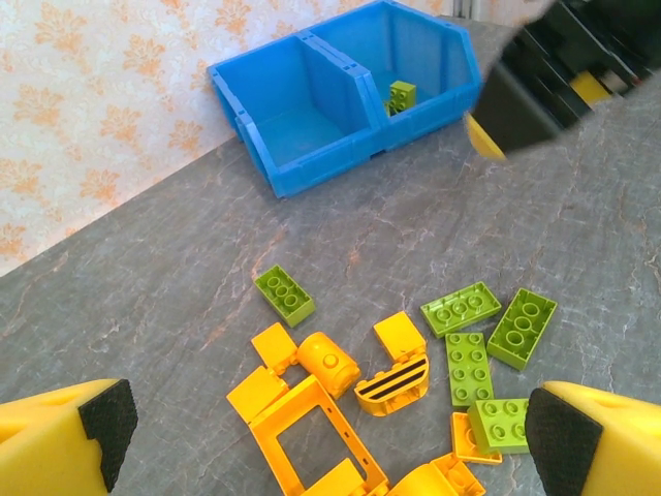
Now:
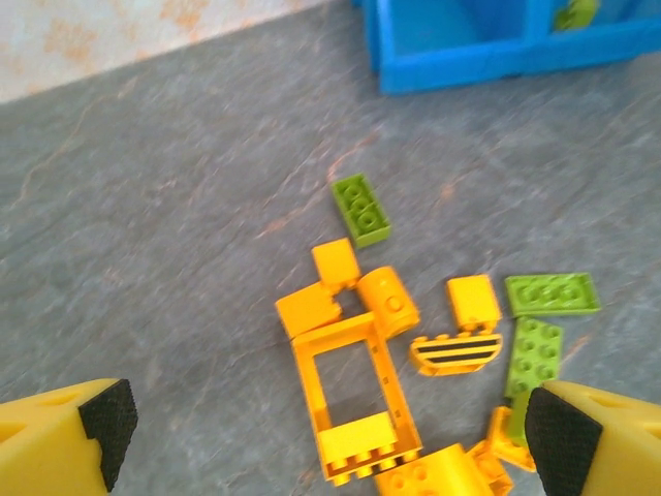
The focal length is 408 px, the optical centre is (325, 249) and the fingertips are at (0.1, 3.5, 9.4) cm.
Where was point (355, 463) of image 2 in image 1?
out of view
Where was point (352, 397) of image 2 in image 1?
[322, 462]
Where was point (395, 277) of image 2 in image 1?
[327, 338]
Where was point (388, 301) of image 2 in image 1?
[325, 359]
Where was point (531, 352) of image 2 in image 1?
[461, 361]
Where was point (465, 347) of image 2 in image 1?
[400, 375]
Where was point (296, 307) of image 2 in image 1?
[246, 394]
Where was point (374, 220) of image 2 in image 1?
[297, 298]
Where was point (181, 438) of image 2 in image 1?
out of view
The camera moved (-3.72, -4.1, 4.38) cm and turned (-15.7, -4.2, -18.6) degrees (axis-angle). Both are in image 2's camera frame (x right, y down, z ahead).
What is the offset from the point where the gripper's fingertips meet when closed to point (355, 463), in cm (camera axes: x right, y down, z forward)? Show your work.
Match in image 1: out of view, so can't triangulate
Depth by eye ≈ 25.9 cm
Right of the camera = (x - centre x) · depth / focal length = (355 - 325) · 25.9 / 408 = 1.9 cm
Down from the camera = (y - centre y) · depth / focal length = (463 - 249) · 25.9 / 408 = 13.6 cm
From the fingertips = (right, down, depth) - fingertips = (1.9, 13.6, 25.9) - (0.1, 3.5, 9.4) = (1.8, 10.1, 16.5) cm
Would closing now pinch that exact spot? no
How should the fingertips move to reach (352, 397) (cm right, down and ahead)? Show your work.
Match in image 1: (322, 462)
Lens distortion: small
With the camera's turn undone = (322, 462) rotated by (15.7, 4.2, 18.6) degrees = (306, 330)
Disparity in y = 330 - 397 = -67 px
Pixels from centre = 330 - 249 = 81 px
Depth = (focal length · move down - pixels from centre · move ahead) / disparity = (408 · (-4.1) - 81 · 4.38) / (-67) = (-1672.8 - 354.78) / (-67) = -2027.58 / (-67) = 30.3 cm
Right of the camera = (x - centre x) · depth / focal length = (352 - 325) · 30.3 / 408 = 2.0 cm
Down from the camera = (y - centre y) · depth / focal length = (397 - 249) · 30.3 / 408 = 11.0 cm
From the fingertips = (right, down, depth) - fingertips = (2.0, 11.0, 30.3) - (0.1, 3.5, 9.4) = (1.9, 7.5, 20.9) cm
Would closing now pinch that exact spot? no
